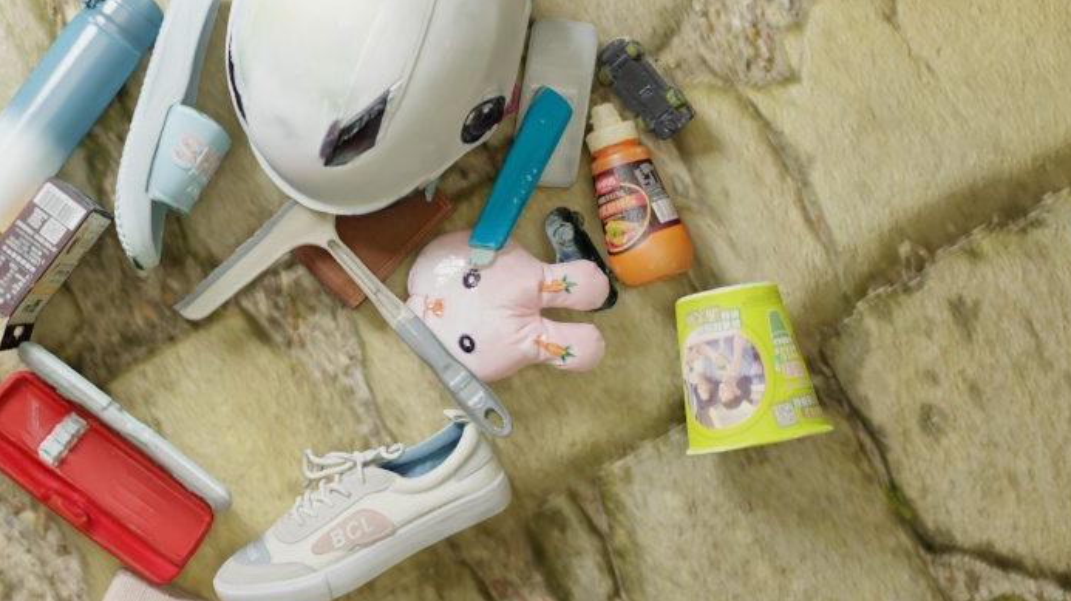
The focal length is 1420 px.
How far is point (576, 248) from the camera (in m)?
1.12
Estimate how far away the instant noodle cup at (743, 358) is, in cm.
110.7
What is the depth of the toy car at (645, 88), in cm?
114.2
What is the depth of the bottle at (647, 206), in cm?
113.0
